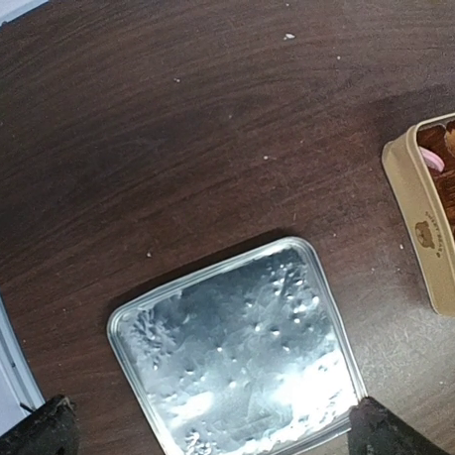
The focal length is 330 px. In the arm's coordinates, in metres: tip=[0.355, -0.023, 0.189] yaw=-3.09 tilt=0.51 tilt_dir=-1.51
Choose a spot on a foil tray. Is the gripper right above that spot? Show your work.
Foil tray: pixel (235, 356)
Where the gripper would land: (213, 331)
Offset right in the image ≈ 0.018 m
Offset up in the image ≈ -0.022 m
Image right, in the arm's axes = (cos(yaw), sin(yaw)) = (cos(-3.09), sin(-3.09)) = (-0.999, -0.052)
Image up, in the arm's axes = (-sin(yaw), cos(yaw)) = (0.052, -0.999)
Move = offset right × image right + offset up × image up = 0.018 × (-0.999, -0.052) + (-0.022) × (0.052, -0.999) = (-0.019, 0.021) m
New position = tip + move = (0.355, -0.023) + (-0.019, 0.021) = (0.336, -0.002) m
Distance to move = √((-0.019)² + 0.021²) = 0.028 m
Lined up (within 0.02 m)? 0.028 ≥ 0.02, so no
